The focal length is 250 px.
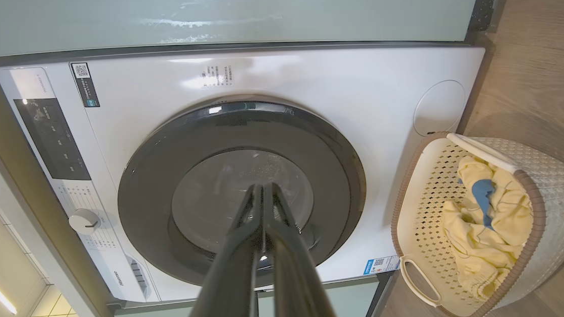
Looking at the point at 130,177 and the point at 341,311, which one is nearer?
the point at 130,177

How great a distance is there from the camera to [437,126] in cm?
51.5

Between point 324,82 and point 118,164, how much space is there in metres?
0.389

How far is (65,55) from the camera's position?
335 mm

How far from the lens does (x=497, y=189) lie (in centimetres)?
40.0

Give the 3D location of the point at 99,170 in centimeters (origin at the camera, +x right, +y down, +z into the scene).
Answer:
(-33.1, 2.2, 42.4)

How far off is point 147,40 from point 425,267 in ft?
2.137

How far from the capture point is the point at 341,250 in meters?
0.644

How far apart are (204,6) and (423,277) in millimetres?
624

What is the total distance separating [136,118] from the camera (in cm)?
39.1

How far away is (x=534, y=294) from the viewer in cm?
42.3

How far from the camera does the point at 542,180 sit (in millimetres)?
301

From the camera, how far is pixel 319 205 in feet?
1.749

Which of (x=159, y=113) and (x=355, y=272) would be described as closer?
(x=159, y=113)

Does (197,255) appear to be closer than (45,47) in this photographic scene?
No

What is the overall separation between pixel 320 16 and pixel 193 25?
18.9 centimetres

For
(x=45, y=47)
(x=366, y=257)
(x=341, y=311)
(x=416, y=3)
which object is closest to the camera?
(x=45, y=47)

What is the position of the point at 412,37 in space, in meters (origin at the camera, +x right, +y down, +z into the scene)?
(0.216, -0.201, 0.419)

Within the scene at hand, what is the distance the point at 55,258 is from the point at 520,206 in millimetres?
800

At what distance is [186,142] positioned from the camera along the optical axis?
0.396m

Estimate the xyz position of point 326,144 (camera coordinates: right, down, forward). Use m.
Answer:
(0.076, -0.023, 0.434)

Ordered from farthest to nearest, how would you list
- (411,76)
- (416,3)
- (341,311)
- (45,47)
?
(341,311)
(411,76)
(416,3)
(45,47)

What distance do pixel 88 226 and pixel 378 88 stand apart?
61.4 centimetres
